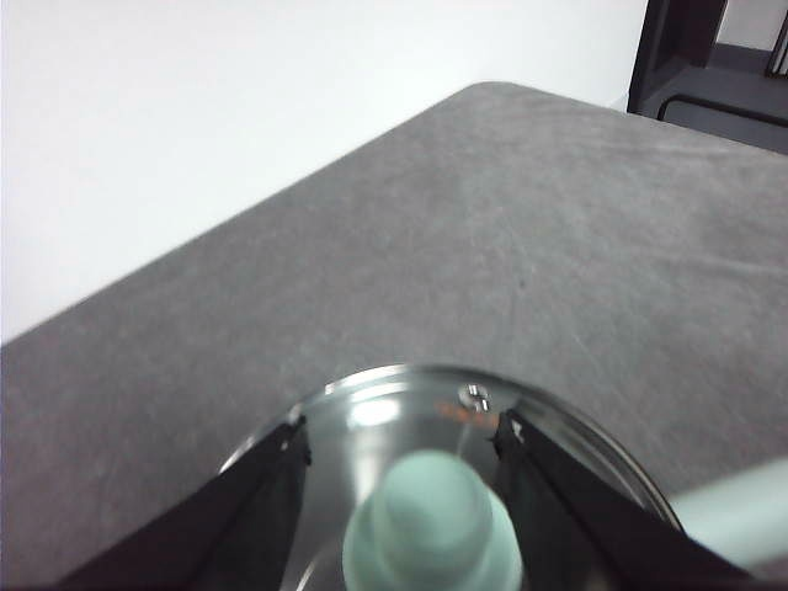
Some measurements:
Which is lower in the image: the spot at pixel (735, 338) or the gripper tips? The gripper tips.
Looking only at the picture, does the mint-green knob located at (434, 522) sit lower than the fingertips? Yes.
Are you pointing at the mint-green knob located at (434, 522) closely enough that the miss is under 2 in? Yes.
